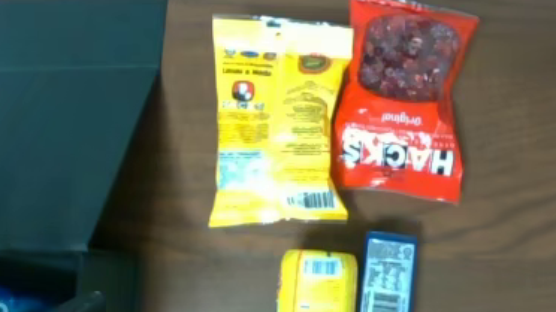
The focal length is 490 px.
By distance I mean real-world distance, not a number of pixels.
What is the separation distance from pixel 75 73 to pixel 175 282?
211 millimetres

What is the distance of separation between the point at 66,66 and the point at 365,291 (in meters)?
0.34

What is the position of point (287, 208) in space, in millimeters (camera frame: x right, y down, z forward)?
(9, 41, 379)

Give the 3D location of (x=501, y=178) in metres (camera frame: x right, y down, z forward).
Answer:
(0.182, 0.018, 0.376)

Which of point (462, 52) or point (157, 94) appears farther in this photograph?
point (157, 94)

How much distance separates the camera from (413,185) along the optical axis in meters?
0.37

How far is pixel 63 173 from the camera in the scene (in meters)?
0.39

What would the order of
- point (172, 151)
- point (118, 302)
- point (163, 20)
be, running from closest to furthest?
point (118, 302) → point (172, 151) → point (163, 20)

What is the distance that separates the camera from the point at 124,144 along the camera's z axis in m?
0.40

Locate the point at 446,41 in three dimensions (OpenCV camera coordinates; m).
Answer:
(0.137, -0.094, 0.380)

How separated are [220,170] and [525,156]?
0.815 ft

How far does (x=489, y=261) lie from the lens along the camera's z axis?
36.3 centimetres

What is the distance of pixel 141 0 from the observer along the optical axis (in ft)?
1.56

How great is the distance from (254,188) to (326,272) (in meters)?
0.09

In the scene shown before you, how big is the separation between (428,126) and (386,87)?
0.05 m

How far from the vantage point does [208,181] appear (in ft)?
1.39

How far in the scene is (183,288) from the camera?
40.6 centimetres

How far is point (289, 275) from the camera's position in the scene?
1.118ft

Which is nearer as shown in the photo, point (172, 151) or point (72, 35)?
point (172, 151)

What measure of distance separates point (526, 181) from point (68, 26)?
17.17 inches

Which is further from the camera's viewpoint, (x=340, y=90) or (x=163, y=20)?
(x=163, y=20)

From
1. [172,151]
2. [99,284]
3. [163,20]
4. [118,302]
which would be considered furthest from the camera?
[163,20]

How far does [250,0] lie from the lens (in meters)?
0.45
